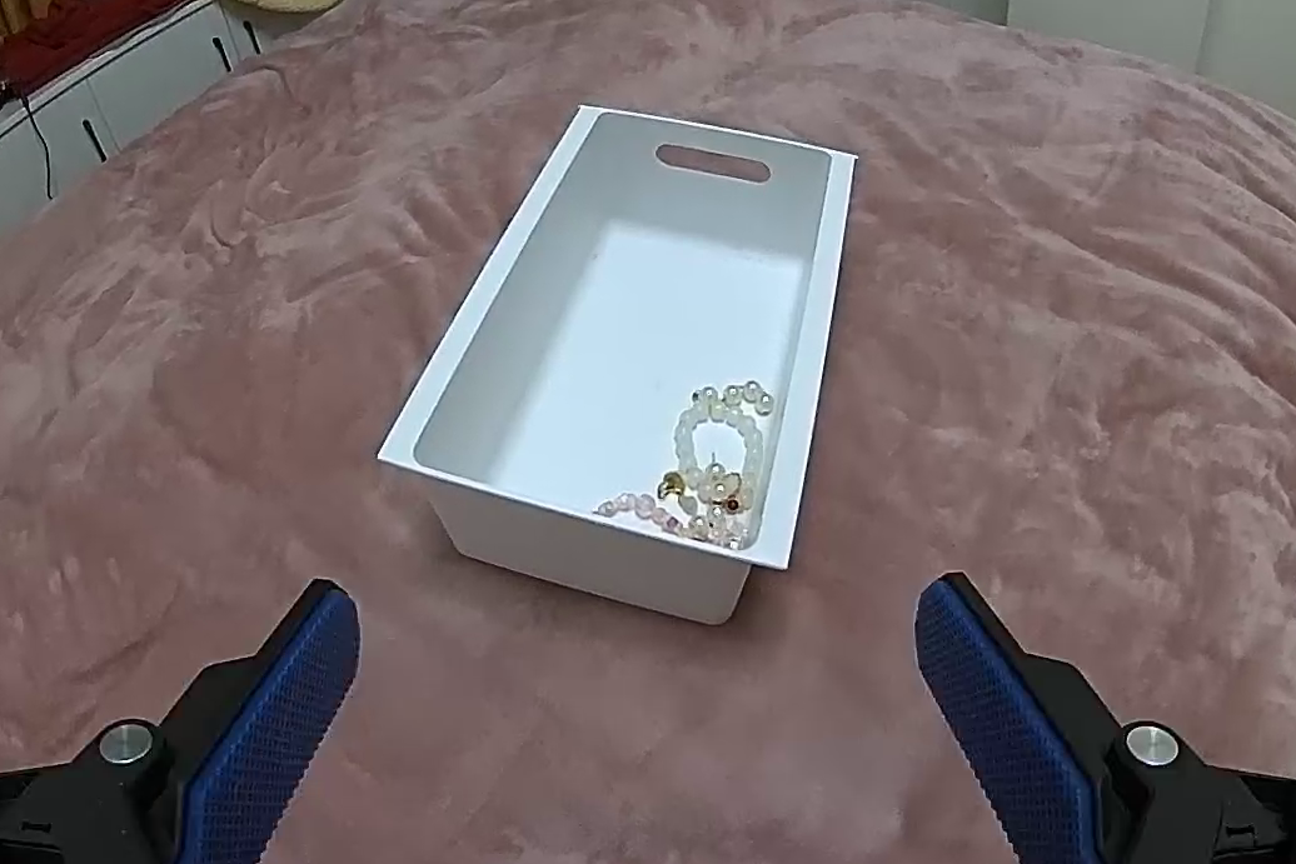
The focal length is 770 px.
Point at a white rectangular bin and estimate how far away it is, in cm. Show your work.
Pixel: (497, 318)
Edge pixels: (450, 321), (820, 397)
Size in the image = sqrt((820 - 450)^2 + (397 - 321)^2) = 378 px
Physical size ≈ 18.5 cm
Distance from the camera = focal length * physical size / size in the image = 770 * 18.5 / 378 = 37.7 cm
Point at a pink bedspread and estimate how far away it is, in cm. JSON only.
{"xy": [1060, 294], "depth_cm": 49.3}
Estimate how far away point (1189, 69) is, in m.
1.038
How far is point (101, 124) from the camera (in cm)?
123.5
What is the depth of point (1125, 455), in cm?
39.7
